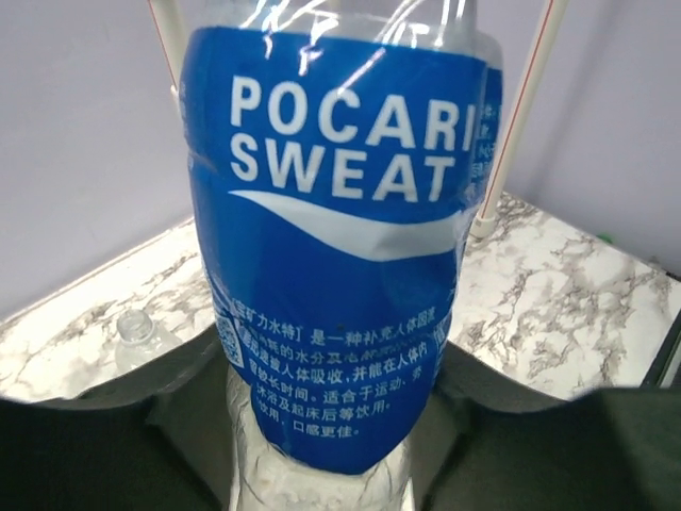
| range to the Pocari Sweat bottle at (332, 112) | 5.9 cm |
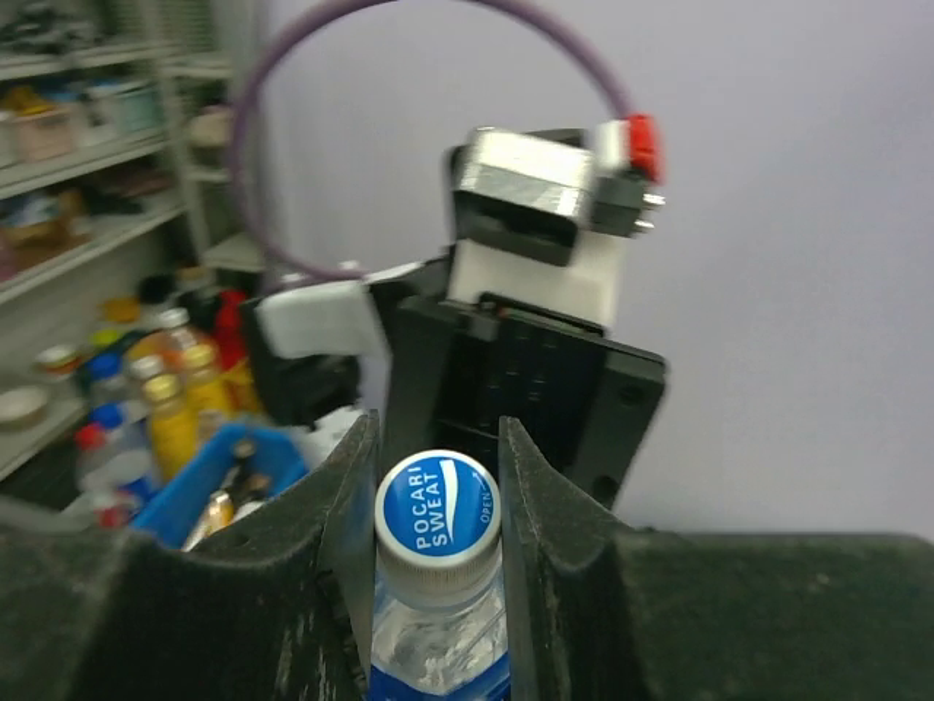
| range to the cap at (440, 497) | 13.0 cm |
